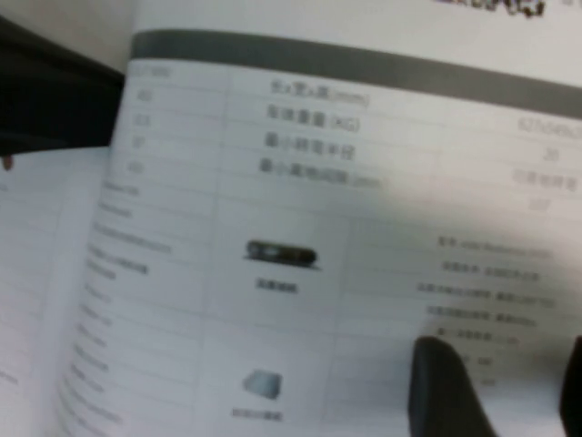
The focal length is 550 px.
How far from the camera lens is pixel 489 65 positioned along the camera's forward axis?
0.419 ft

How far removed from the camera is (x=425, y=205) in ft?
0.430

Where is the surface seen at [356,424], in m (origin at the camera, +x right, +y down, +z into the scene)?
(0.017, 0.048, 0.136)

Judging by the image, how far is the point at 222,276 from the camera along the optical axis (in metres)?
0.136

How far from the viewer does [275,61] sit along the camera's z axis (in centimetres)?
13.1

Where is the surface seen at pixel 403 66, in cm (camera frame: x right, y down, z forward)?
(2.7, -3.8, 12.9)

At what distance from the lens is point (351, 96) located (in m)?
0.130

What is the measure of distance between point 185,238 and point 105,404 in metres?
0.049

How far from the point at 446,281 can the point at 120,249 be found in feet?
0.267

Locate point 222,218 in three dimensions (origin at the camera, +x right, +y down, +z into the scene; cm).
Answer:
(-1.6, -0.3, 13.5)

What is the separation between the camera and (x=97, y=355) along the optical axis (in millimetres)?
145

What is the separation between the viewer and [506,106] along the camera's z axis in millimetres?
128

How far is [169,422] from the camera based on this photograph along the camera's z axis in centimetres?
14.0

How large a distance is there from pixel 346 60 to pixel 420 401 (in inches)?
3.09

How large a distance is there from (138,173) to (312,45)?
2.08 inches

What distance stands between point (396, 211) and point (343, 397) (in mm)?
47

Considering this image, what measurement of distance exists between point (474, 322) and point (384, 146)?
4.7 centimetres

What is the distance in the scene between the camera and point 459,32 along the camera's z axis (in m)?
0.128
